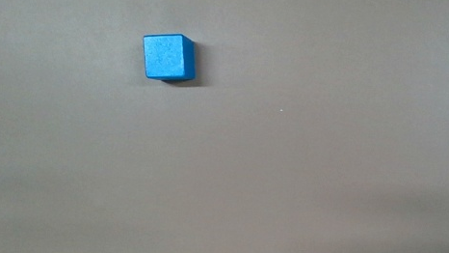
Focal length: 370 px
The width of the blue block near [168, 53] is 60 millimetres.
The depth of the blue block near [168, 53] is 445 millimetres.
